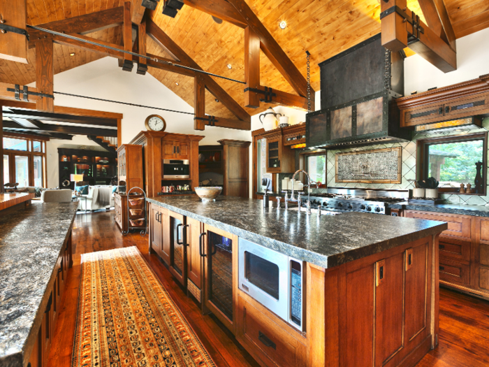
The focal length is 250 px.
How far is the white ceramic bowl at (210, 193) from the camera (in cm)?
312.5
